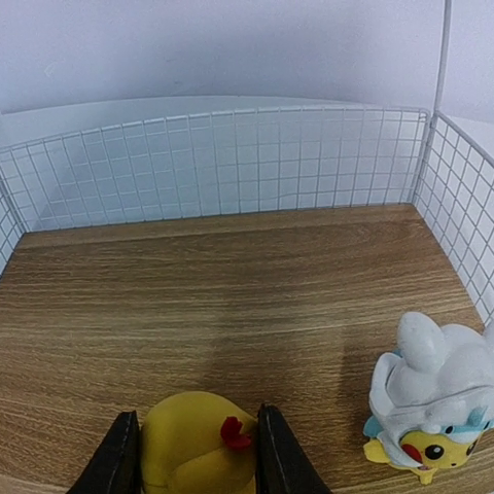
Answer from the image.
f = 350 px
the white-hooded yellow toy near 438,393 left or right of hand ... right
